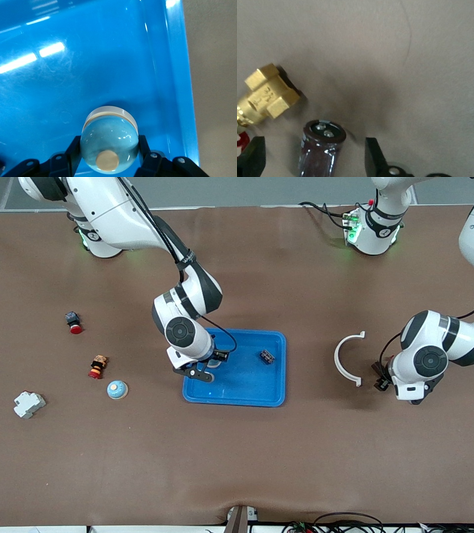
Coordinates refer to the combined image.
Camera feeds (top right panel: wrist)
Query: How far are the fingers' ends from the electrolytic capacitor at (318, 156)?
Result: About 22 mm.
